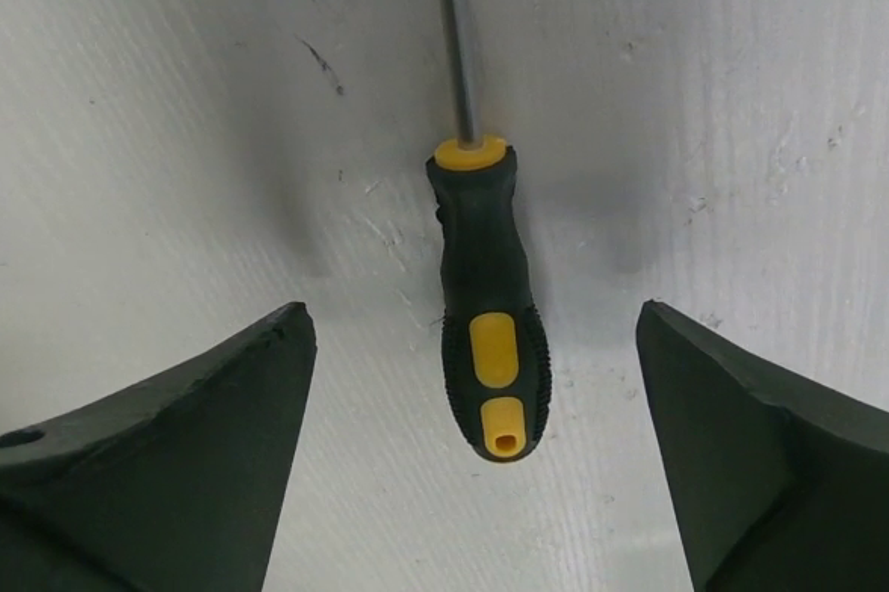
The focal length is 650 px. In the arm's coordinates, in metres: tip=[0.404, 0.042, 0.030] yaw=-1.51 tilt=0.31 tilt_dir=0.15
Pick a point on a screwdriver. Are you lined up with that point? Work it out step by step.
Screwdriver: pixel (498, 373)
Spot straight below the gripper: (477, 313)
Gap right in the image: about 0.005 m
Gap up in the image: about -0.007 m
Image right, in the arm's axes = (cos(yaw), sin(yaw)) = (cos(-1.51), sin(-1.51)) = (0.061, -0.998)
Image up, in the arm's axes = (-sin(yaw), cos(yaw)) = (0.998, 0.061)
Move = gap right * image right + gap up * image up = 0.005 * (0.061, -0.998) + (-0.007) * (0.998, 0.061) = (-0.007, -0.005) m
Target = tip + move = (0.404, 0.042) + (-0.007, -0.005) = (0.397, 0.037) m
Length of the move = sqrt((-0.007)^2 + (-0.005)^2) = 0.009 m
Lined up (within 0.02 m)? 0.009 < 0.02, so yes
